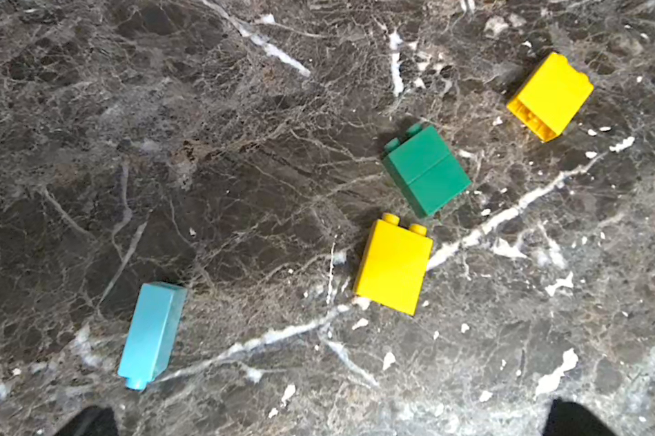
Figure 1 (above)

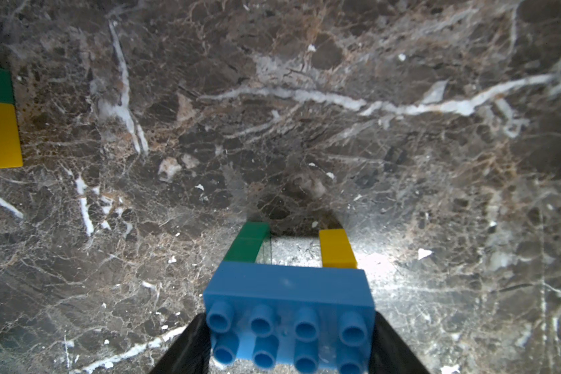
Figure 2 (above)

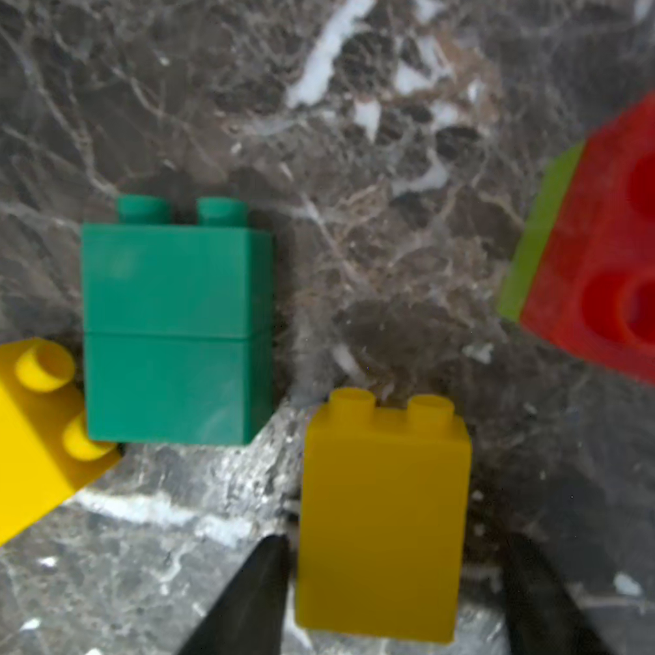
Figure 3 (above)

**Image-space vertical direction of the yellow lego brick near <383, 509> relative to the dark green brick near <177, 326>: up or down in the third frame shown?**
down

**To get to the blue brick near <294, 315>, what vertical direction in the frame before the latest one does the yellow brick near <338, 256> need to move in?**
down

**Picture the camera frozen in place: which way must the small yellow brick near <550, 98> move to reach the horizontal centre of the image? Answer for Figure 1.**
left

